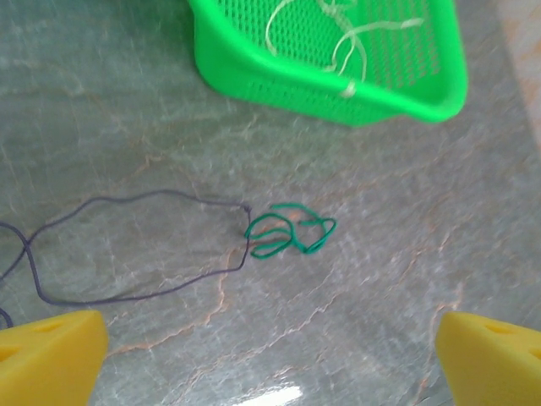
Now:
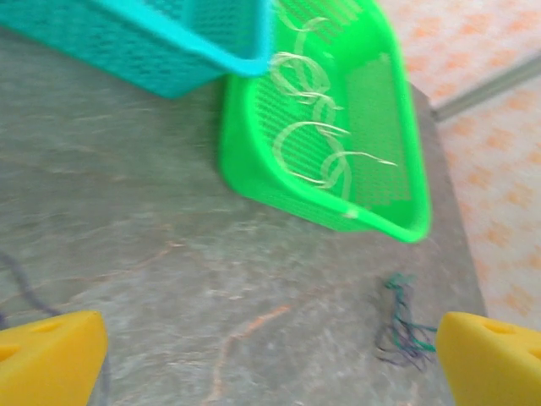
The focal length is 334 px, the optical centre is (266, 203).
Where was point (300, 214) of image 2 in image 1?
[302, 109]
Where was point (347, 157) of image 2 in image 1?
[359, 36]
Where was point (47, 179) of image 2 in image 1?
out of view
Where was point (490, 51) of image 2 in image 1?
out of view
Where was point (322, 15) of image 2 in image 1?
out of view
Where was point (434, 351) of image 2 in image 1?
[484, 249]
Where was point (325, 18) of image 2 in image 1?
out of view
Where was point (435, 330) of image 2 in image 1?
[486, 227]
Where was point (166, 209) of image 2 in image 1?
[139, 121]
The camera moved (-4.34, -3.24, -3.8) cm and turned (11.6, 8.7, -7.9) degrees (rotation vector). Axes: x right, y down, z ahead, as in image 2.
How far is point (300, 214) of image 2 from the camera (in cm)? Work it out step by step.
In image 1: (302, 109)
Lens distortion: small
Without the rotation = (302, 109) rotated by (-11.6, -8.7, 7.9) degrees = (258, 181)
Disparity in x = 258 − 300 = -42 px
Pixels from centre = 258 − 266 = -8 px
Depth = (focal length × move right − pixels from centre × move ahead) / disparity = (334 × (-4.34) − (-8) × (-3.8)) / (-42) = (-1449.56 − 30.4) / (-42) = -1479.96 / (-42) = 35.2 cm
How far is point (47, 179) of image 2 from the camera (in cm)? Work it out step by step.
In image 1: out of view, so can't triangulate
Estimated depth ≈ 23.0 cm
